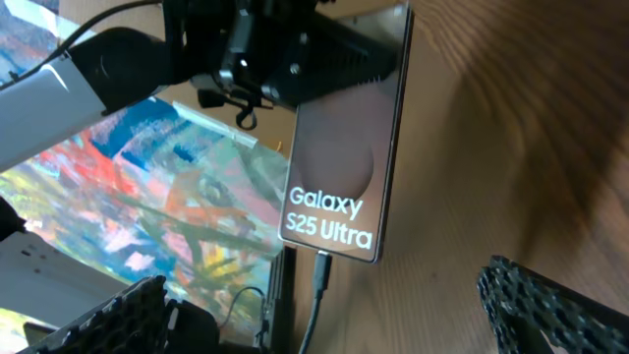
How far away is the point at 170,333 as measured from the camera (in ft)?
1.23

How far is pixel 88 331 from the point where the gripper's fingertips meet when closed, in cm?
5.5

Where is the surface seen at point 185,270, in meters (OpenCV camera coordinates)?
(-0.518, 0.391, 1.303)

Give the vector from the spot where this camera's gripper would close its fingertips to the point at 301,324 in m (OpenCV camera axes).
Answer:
(-0.014, 0.173, 0.350)

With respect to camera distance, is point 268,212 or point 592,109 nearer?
point 592,109

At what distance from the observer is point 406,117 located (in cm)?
41.3

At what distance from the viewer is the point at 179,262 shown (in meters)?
1.27

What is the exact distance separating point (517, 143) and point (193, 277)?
1350 millimetres

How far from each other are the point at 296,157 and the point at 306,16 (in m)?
0.10

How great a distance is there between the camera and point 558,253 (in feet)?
0.62

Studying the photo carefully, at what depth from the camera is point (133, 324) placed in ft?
0.25

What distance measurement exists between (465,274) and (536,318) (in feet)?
0.57

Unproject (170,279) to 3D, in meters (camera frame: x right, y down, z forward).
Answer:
(-0.601, 0.443, 1.351)

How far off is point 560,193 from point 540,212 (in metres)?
0.02

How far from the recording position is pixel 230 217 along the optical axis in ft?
3.55

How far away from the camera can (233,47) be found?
0.691 ft

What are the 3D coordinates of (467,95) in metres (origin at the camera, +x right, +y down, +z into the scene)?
(0.158, -0.081, 0.322)

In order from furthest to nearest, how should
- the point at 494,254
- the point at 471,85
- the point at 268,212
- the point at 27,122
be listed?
the point at 268,212 > the point at 471,85 > the point at 27,122 > the point at 494,254

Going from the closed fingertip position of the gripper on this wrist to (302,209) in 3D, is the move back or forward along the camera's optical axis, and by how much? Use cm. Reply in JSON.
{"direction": "forward", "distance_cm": 12.6}

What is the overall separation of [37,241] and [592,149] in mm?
459

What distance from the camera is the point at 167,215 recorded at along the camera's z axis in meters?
1.09

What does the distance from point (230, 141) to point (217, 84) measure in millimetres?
631

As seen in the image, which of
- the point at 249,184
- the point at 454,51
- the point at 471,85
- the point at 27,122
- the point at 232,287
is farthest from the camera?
the point at 232,287

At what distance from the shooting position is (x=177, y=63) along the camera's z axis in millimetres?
277

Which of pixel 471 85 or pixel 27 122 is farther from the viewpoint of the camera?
pixel 471 85

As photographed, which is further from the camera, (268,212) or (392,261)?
(268,212)

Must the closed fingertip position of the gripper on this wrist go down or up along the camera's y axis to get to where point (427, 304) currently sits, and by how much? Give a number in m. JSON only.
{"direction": "down", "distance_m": 0.071}
